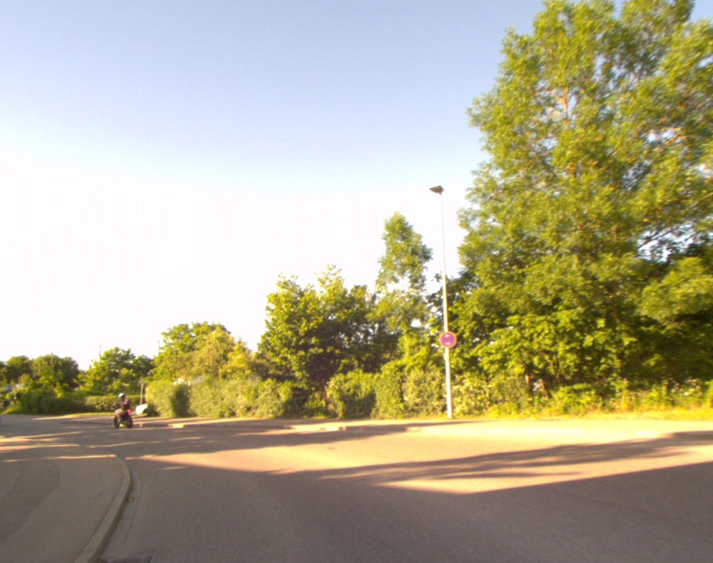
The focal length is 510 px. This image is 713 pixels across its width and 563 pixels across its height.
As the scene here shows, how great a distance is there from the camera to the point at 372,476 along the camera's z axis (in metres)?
8.76

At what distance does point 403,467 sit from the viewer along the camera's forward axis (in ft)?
31.6

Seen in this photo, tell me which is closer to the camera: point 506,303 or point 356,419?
point 506,303

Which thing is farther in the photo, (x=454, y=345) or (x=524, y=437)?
(x=454, y=345)

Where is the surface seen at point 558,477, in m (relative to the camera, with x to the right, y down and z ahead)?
(3.27, 3.12, 7.82)

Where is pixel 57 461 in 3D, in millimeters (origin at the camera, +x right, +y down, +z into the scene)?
(-7498, 4454, 12105)

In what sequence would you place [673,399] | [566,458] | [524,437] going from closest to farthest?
[566,458] → [524,437] → [673,399]

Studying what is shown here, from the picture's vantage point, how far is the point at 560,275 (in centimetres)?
1595

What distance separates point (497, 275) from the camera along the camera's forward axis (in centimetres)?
2116

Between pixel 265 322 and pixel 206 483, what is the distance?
49.2 ft

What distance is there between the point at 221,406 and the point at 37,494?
20.6m

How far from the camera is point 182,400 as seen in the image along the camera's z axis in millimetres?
30400

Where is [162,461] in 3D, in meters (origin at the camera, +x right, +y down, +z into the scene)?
(-4.91, 4.51, 12.29)

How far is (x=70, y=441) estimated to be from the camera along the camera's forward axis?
1907 cm

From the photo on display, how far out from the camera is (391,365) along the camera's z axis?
828 inches

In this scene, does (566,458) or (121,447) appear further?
(121,447)

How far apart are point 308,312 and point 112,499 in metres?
15.2

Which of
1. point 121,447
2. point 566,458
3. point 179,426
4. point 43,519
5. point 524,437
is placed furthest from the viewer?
point 179,426

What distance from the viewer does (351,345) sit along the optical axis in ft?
82.1

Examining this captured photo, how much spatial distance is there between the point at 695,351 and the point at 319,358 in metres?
14.5

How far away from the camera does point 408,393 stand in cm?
2040

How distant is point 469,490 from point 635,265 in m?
10.5

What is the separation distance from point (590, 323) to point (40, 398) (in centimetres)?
5122
